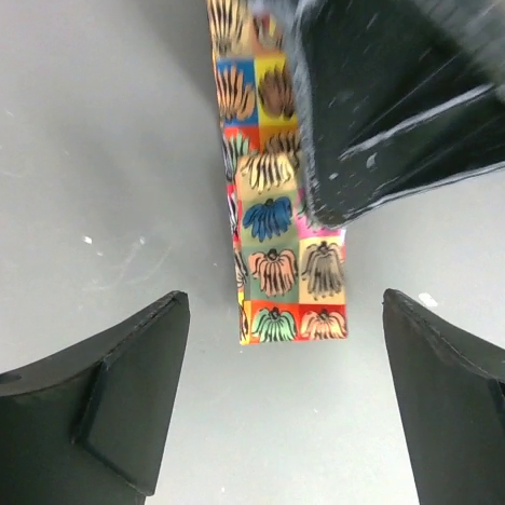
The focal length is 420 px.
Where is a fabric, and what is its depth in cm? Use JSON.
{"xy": [289, 259], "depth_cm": 16.2}
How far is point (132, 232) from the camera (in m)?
0.167
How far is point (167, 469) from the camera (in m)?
0.204
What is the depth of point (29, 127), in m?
0.154
